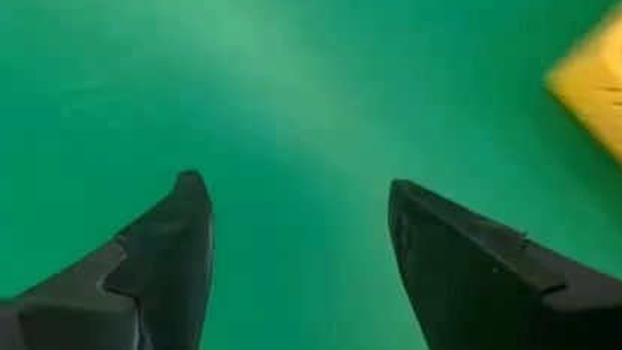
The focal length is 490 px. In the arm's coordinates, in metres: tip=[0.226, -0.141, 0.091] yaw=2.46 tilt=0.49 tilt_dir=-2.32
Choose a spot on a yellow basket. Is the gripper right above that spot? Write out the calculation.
Yellow basket: pixel (598, 80)
Where the gripper would land: (276, 186)
Offset right in the picture ≈ 0.110 m
Offset up in the picture ≈ 0.039 m
Picture right, in the arm's axes = (cos(yaw), sin(yaw)) = (cos(2.46), sin(2.46)) = (-0.777, 0.630)
Picture up, in the arm's axes = (-sin(yaw), cos(yaw)) = (-0.630, -0.777)
Move = offset right · picture right + offset up · picture up = 0.110 · (-0.777, 0.630) + 0.039 · (-0.630, -0.777) = (-0.110, 0.039) m
New position = tip + move = (0.226, -0.141) + (-0.110, 0.039) = (0.116, -0.102) m
Length of the move = √((-0.110)² + 0.039²) = 0.117 m
Lined up (within 0.02 m)? 0.117 ≥ 0.02, so no
